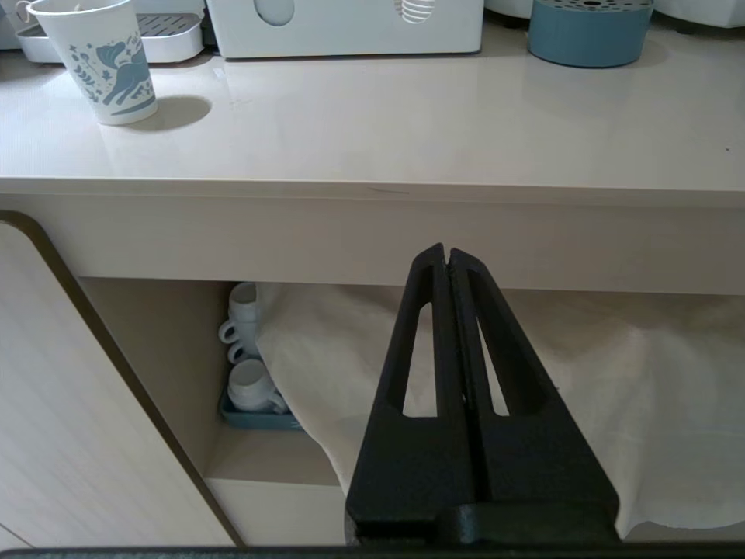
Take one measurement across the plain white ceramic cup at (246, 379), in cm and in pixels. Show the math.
Physical size ≈ 8.0 cm
Endpoints: (237, 363), (263, 411)
Size in pixels = sqrt((263 - 237)^2 + (411 - 363)^2) = 55 px
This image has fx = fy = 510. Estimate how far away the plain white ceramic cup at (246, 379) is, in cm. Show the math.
Depth = focal length * physical size / size in pixels = 510 * 8.0 / 55 = 74.2 cm
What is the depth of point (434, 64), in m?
0.511
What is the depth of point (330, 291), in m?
0.677
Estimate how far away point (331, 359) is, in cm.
67.3
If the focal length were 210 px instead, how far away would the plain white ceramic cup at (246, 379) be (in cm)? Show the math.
Depth = focal length * physical size / size in pixels = 210 * 8.0 / 55 = 30.5 cm
